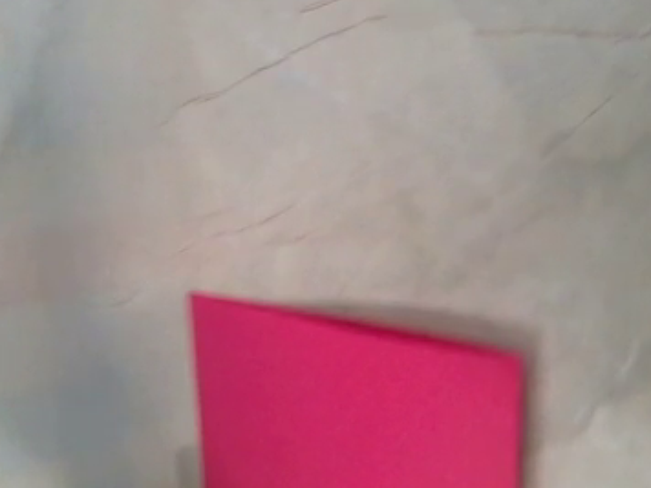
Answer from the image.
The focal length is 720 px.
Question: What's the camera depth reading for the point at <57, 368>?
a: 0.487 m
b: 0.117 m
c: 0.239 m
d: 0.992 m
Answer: c

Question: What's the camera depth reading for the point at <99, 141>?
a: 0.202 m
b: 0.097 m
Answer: a

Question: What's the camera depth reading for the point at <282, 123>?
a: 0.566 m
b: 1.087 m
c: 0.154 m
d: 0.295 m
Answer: c

